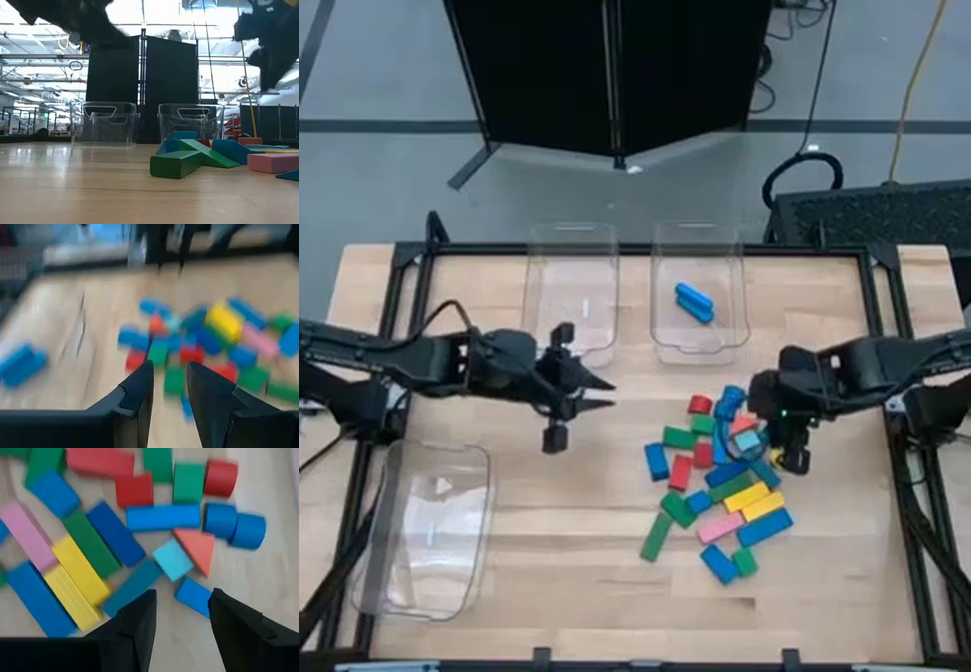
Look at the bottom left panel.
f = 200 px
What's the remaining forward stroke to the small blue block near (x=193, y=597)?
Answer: About 8.6 cm.
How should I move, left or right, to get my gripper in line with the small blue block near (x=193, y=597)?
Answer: Right.
